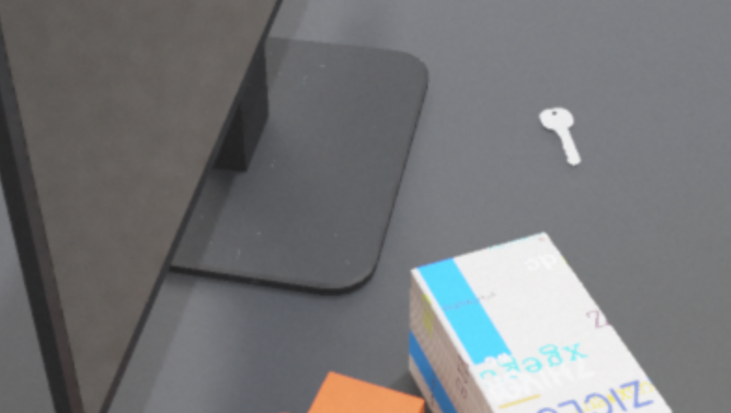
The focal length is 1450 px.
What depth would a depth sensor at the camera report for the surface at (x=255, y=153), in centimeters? 88.3
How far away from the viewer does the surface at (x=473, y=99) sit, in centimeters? 93.5
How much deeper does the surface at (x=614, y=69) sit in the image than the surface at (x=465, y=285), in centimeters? 24.5
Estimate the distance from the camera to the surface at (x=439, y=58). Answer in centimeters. 96.7
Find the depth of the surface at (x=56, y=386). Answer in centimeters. 57.7
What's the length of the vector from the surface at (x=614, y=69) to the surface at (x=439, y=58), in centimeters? 11.2
